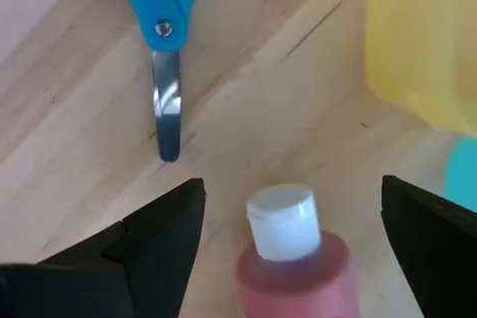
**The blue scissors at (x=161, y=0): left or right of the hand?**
left

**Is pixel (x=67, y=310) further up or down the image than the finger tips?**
down

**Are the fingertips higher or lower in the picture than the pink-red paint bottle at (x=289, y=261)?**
higher

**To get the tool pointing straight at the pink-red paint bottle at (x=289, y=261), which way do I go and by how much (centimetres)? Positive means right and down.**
-0.2, 3.5

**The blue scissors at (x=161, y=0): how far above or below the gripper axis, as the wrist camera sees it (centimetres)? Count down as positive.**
-6.2

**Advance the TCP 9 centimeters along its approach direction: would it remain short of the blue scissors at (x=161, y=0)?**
no

